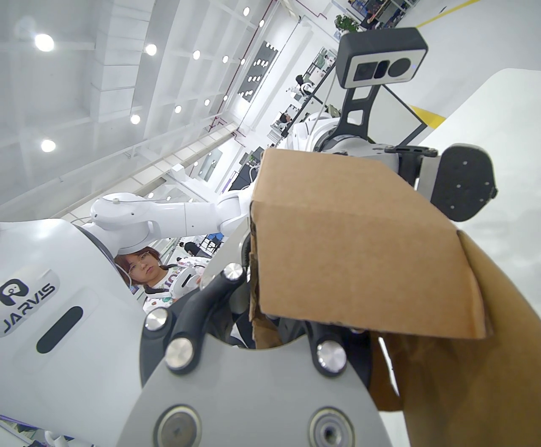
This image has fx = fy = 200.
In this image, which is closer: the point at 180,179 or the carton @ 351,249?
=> carton @ 351,249
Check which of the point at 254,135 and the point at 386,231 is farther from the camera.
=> point at 254,135
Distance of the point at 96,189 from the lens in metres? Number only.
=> 4.38
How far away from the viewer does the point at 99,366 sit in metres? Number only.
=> 0.29
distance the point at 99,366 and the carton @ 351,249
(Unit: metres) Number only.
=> 0.43
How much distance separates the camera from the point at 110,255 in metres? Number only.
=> 0.40
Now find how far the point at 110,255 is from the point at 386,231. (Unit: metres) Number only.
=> 0.49
